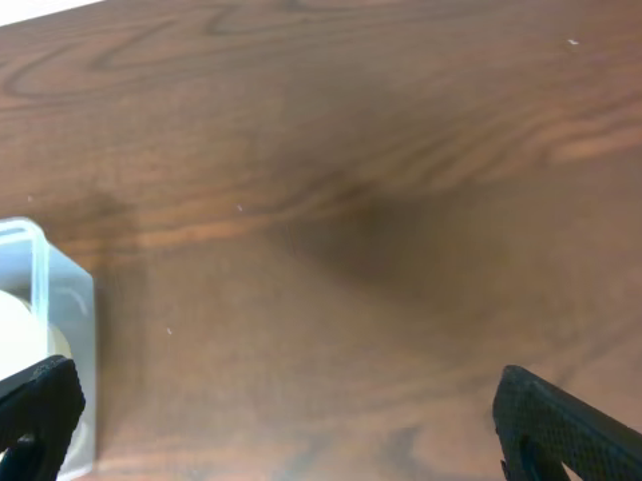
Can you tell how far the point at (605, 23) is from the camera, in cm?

46.2 centimetres

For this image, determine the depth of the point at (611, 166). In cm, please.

40.1 centimetres

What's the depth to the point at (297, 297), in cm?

36.4 centimetres

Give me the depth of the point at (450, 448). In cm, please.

32.1 centimetres

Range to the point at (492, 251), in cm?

37.5 centimetres

